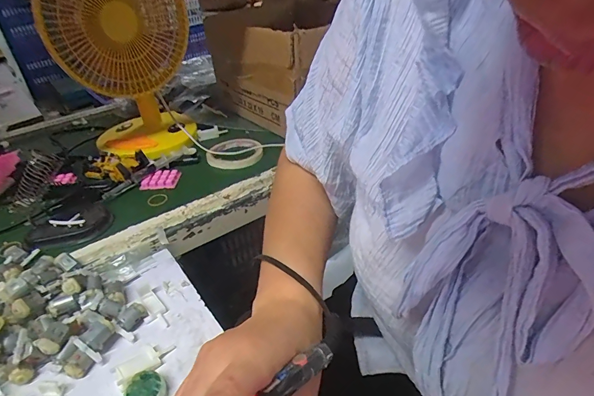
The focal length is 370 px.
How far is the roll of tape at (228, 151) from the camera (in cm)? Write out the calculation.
Edges: (205, 158), (263, 150)
Actual size ≈ 10.5 cm
Size in the image = √((263 − 205)² + (158 − 150)²) = 59 px
Depth = focal length × actual size ÷ size in the image = 370 × 10.5 ÷ 59 = 65.8 cm
